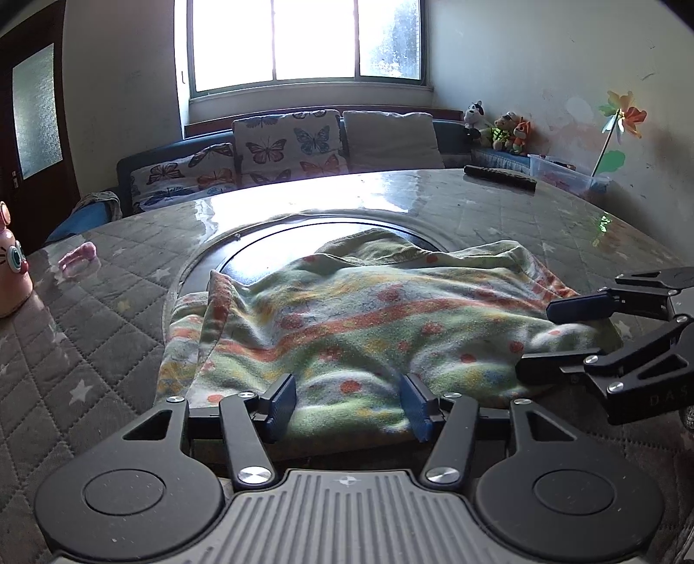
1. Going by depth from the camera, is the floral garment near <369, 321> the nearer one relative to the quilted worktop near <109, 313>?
Yes
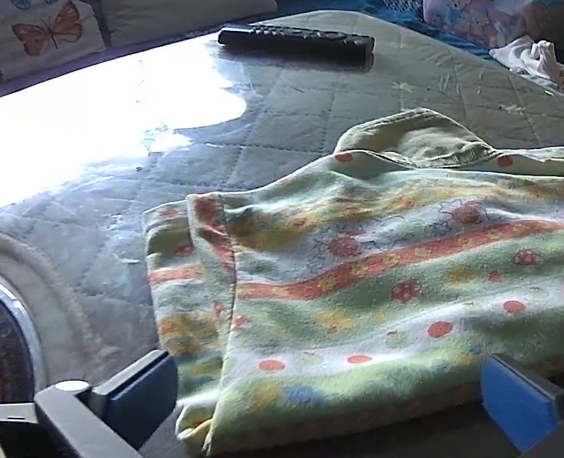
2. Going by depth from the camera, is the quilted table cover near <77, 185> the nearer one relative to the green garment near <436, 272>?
No
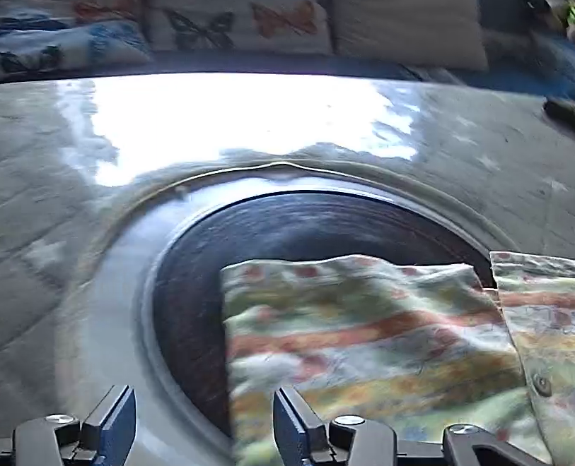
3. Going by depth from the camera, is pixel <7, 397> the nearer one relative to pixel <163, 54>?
Yes
